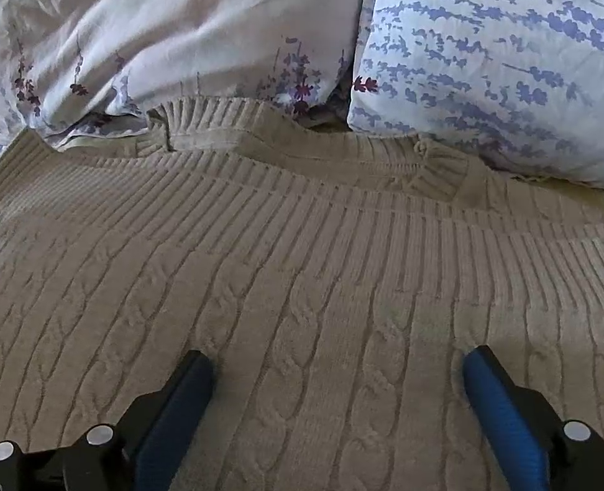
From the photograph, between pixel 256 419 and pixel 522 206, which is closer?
pixel 256 419

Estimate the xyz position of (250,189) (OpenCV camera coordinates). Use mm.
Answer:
(-23, -25, 169)

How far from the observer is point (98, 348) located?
0.11 meters

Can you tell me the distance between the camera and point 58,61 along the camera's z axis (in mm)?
202

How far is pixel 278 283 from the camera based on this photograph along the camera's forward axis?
0.13m

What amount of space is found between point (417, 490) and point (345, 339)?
51 mm

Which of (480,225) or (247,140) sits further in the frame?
(247,140)

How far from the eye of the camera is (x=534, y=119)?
15.6 centimetres

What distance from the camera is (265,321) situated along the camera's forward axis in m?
0.12

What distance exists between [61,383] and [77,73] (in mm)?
201

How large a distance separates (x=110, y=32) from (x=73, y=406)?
8.26 inches

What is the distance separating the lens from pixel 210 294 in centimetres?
12.8

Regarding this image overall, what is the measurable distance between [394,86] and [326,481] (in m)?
0.18

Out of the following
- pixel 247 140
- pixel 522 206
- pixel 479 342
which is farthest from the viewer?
pixel 247 140

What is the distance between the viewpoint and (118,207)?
16.2 centimetres

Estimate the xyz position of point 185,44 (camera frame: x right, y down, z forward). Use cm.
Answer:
(-6.8, -11.3, 18.8)

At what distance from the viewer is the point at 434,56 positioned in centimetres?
16.3

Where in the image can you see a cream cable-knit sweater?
(340, 299)
